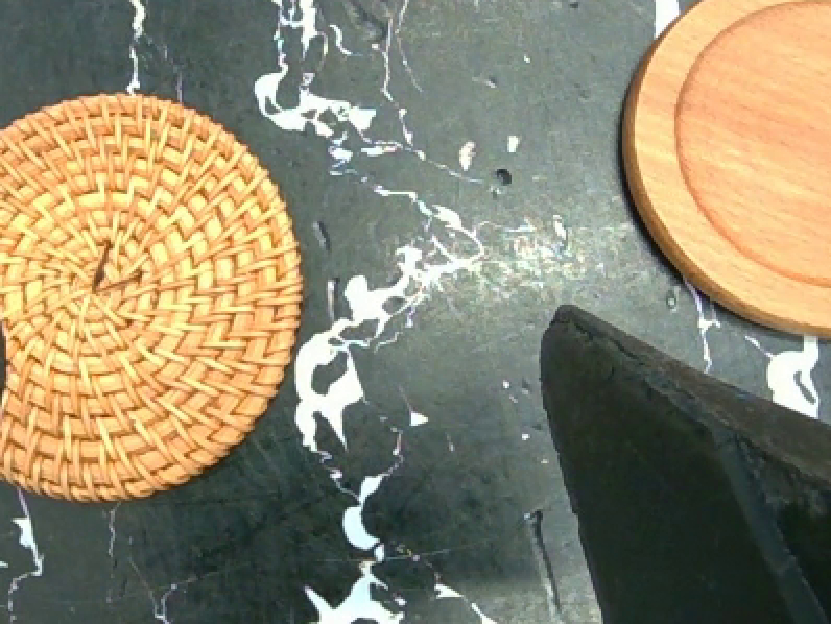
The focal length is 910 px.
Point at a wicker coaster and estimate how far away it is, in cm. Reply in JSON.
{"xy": [107, 226], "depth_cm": 22.1}
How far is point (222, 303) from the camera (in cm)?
21.4
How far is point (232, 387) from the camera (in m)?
0.210
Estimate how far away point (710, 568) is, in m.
0.091
